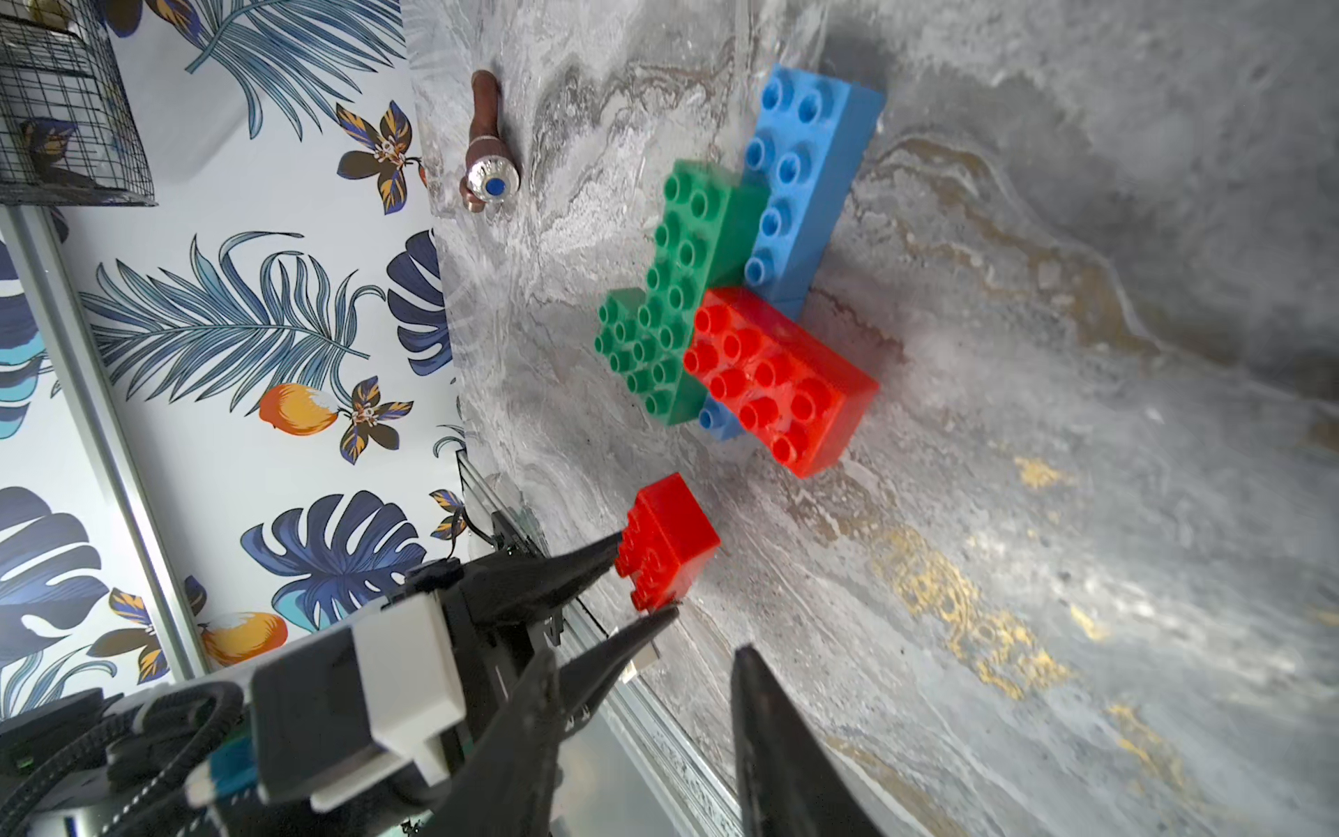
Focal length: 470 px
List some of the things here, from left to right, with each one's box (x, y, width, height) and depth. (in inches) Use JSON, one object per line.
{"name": "brown pepper grinder", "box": [459, 70, 61, 143], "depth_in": 13.9}
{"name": "green toy brick", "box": [594, 289, 112, 136], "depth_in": 7.8}
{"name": "green toy brick", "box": [638, 160, 131, 197], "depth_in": 6.2}
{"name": "blue toy brick", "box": [699, 395, 44, 47], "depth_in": 7.9}
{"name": "blue toy brick", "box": [745, 66, 140, 253], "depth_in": 5.7}

